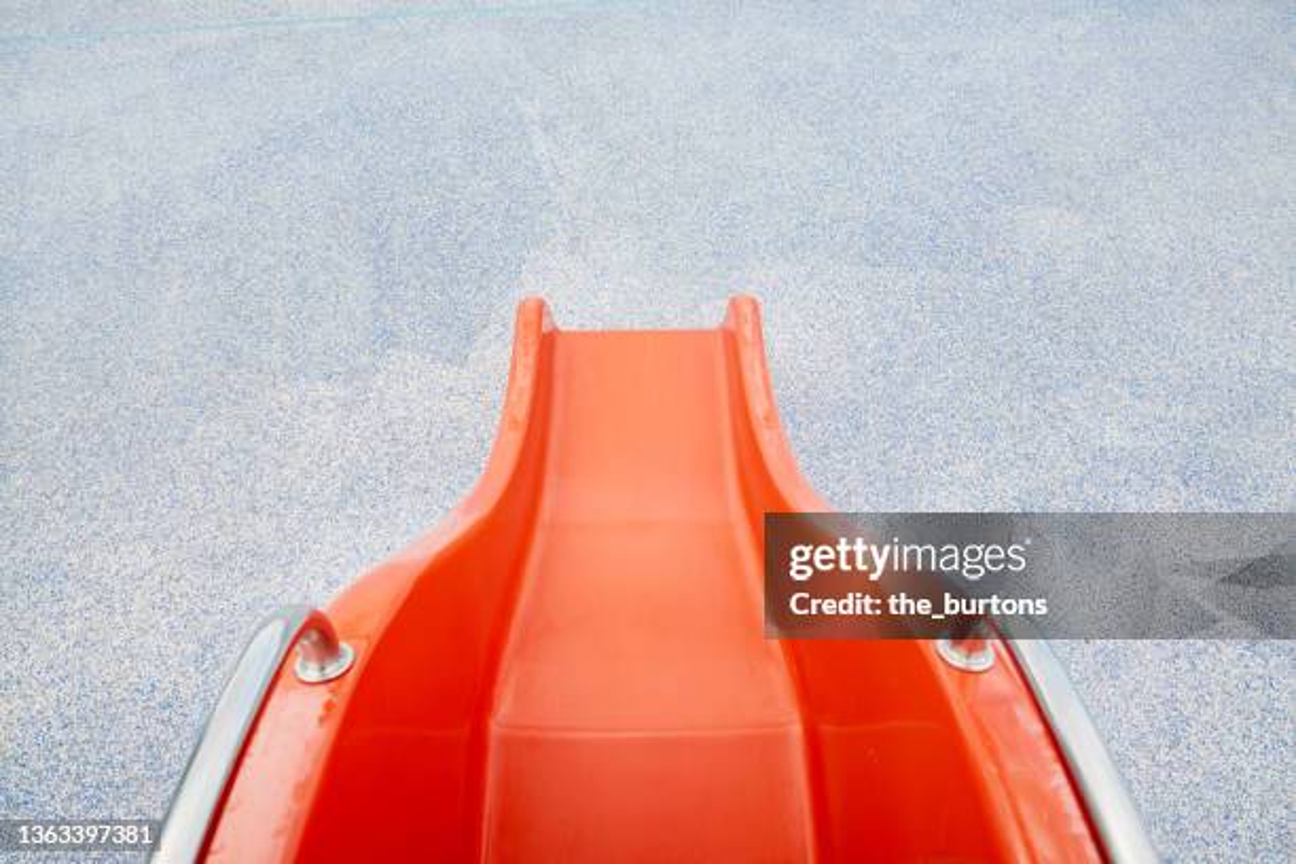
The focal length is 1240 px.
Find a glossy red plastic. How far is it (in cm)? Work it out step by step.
Position in the image: (634, 659)
Edges: (284, 672), (1034, 704)
Apparent span = √((1034 - 284)² + (704 - 672)²) = 751 px
True span ≈ 55.0 cm
Distance from the camera = focal length · true span / apparent span = 1240 · 55.0 / 751 = 90.8 cm
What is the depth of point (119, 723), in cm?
110.3
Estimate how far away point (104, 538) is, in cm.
127.1
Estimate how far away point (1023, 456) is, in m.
1.336
